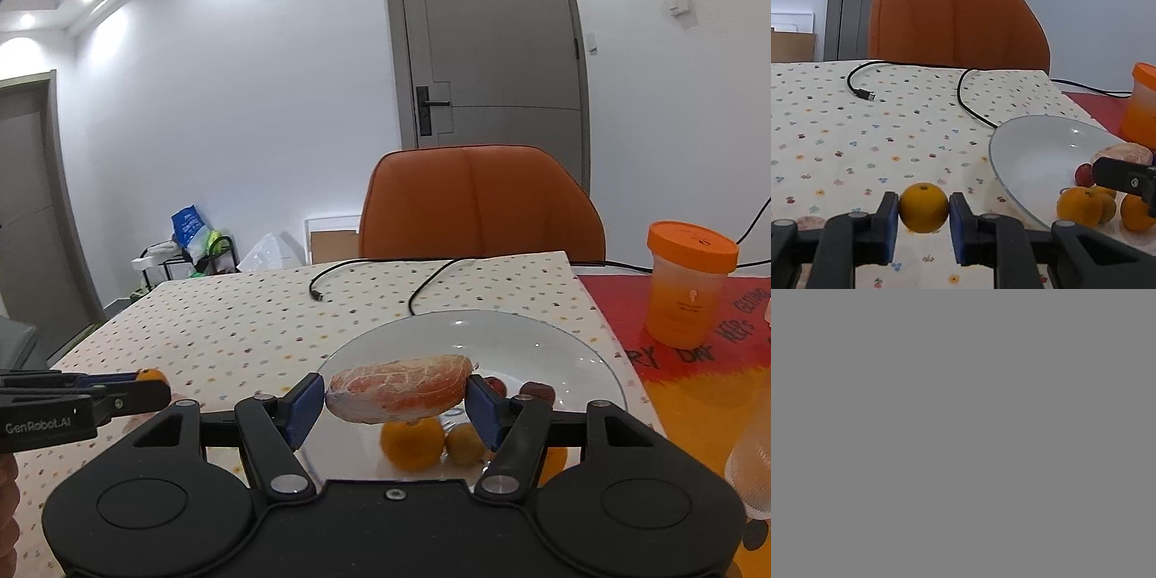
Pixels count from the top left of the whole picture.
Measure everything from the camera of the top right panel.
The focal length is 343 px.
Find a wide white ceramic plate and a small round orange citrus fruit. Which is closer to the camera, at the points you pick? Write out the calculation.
Wide white ceramic plate: at (1026, 153), depth ≈ 33.9 cm
Small round orange citrus fruit: at (923, 207), depth ≈ 14.3 cm
Depths: 14.3 < 33.9
Closer: small round orange citrus fruit
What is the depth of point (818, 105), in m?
0.391
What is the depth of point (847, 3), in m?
1.599
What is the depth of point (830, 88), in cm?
43.3
